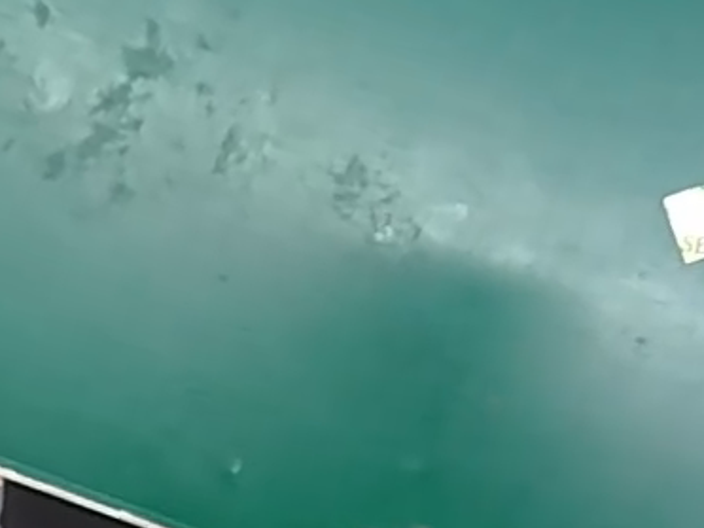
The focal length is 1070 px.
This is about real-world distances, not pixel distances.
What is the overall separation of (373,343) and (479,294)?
0.025 m

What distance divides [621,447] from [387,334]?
58 millimetres

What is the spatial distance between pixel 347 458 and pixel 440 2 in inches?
3.95

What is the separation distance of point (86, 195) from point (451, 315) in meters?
0.081

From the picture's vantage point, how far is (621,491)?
23.2cm

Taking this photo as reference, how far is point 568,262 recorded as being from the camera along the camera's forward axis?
0.231 metres

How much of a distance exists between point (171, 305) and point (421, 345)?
0.054 metres

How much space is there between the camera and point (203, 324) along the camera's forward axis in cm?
23.3

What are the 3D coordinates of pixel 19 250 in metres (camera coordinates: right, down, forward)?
(-0.068, -0.002, 0.233)

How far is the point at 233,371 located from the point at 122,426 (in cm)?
2.5

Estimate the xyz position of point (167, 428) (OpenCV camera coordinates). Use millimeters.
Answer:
(-38, 35, 232)

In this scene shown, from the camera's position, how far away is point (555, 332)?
0.760 ft

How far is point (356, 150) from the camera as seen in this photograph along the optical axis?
0.233 meters

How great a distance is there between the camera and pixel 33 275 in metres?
0.233

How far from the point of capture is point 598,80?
0.758 feet

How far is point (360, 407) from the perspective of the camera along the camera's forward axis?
23.4cm

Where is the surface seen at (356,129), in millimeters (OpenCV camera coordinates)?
(2, -29, 234)

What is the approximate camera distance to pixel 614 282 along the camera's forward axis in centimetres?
23.1
